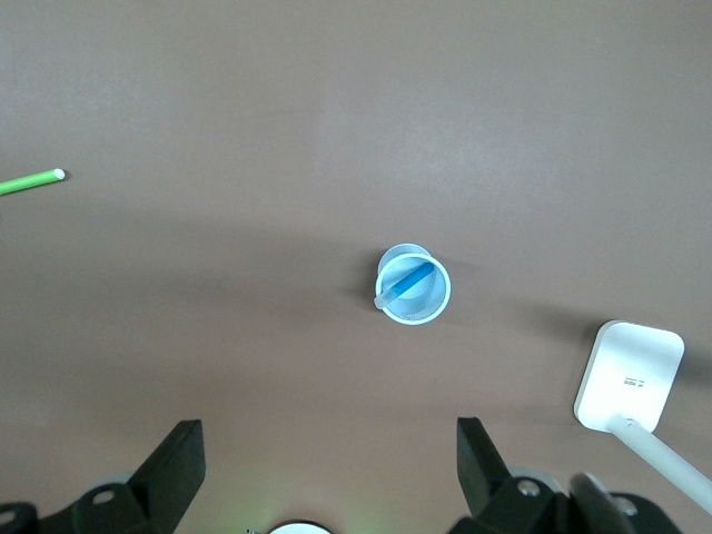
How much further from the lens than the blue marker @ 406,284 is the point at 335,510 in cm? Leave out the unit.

13.0

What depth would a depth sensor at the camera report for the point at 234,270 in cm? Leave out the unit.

62.2

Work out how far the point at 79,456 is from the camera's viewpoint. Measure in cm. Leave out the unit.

68.3

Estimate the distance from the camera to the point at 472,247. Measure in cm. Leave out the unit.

60.8

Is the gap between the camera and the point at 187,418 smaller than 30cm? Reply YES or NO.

NO.

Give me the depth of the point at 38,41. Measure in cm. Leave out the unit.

57.3

